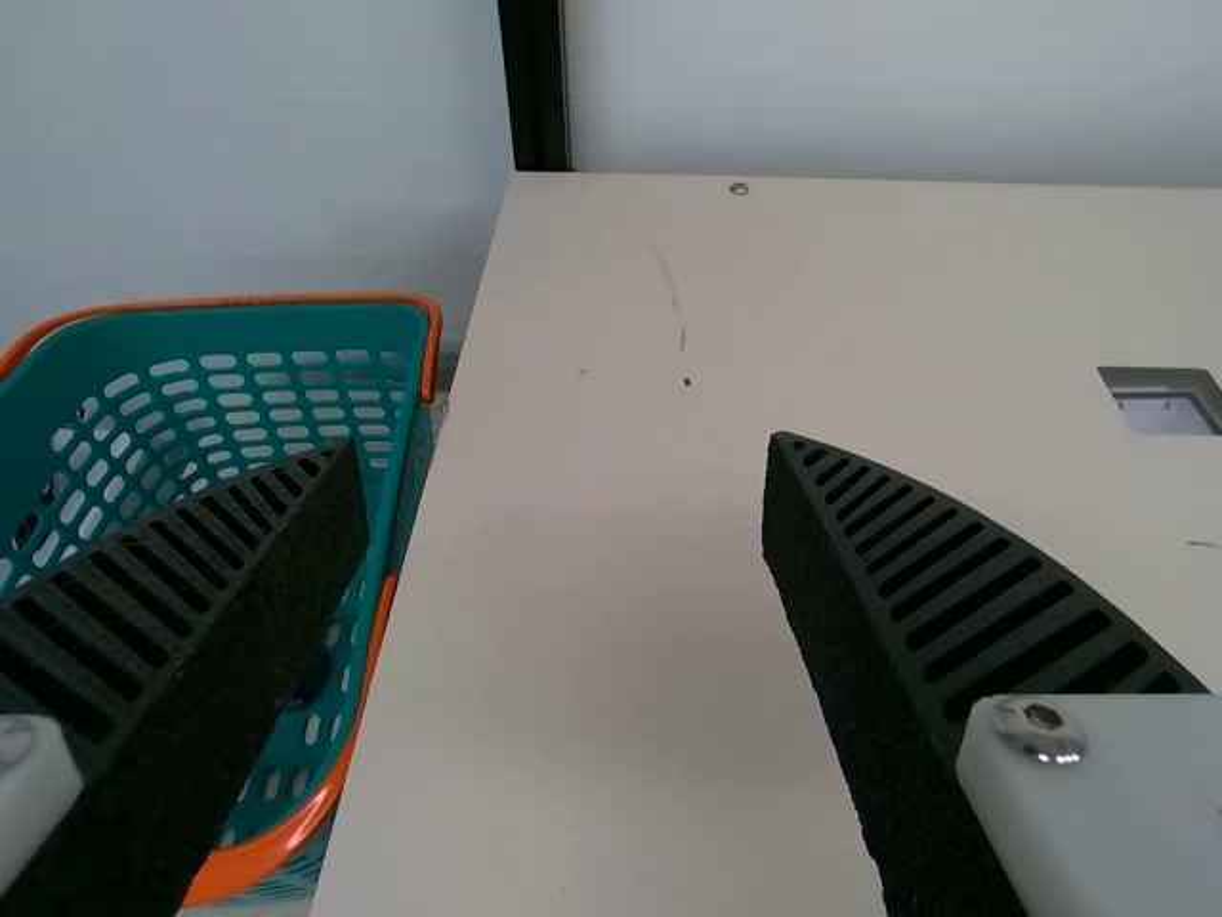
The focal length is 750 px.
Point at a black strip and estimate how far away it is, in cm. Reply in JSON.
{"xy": [537, 81], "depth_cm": 49.9}
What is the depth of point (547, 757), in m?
0.274
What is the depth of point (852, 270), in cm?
46.4
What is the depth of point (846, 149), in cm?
56.3
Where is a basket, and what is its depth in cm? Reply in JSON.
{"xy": [138, 405], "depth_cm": 55.5}
